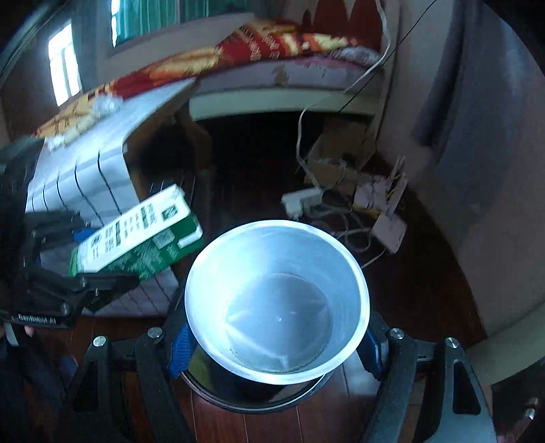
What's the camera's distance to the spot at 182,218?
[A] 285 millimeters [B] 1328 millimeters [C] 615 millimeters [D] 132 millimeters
[D] 132 millimeters

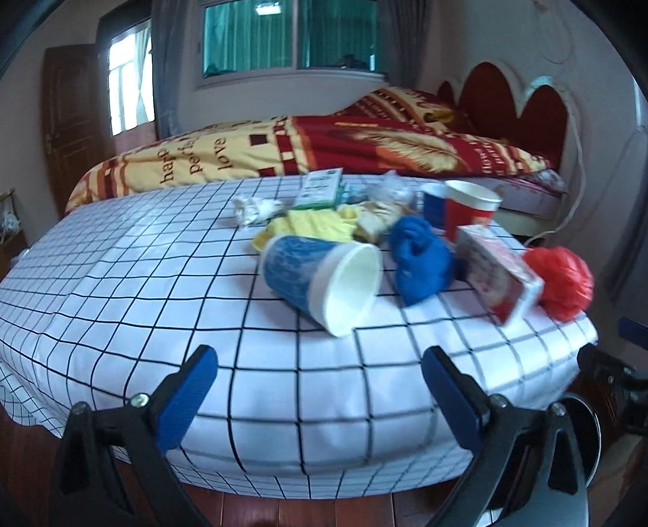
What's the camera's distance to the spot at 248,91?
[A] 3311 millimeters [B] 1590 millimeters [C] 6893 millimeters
[B] 1590 millimeters

